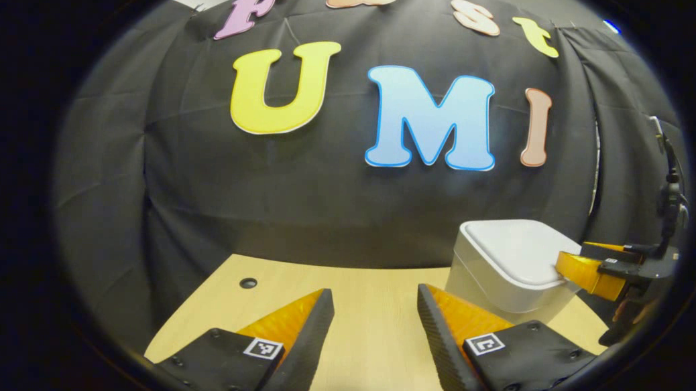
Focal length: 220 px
Q: In this picture, how far from the camera is the spot at <235, 87>?
A) 77.1 cm
B) 50.6 cm
A: B
Q: So which is further, the spot at <228, 117> or the spot at <313, 329>?
A) the spot at <228, 117>
B) the spot at <313, 329>
A: A
Q: Compare the depth of the spot at <265, 117> and the spot at <332, 268>. Which is farther?
A) the spot at <332, 268>
B) the spot at <265, 117>
A: A
Q: For this image, determine the depth of the spot at <434, 248>.
A) 59.3 cm
B) 36.6 cm
A: A
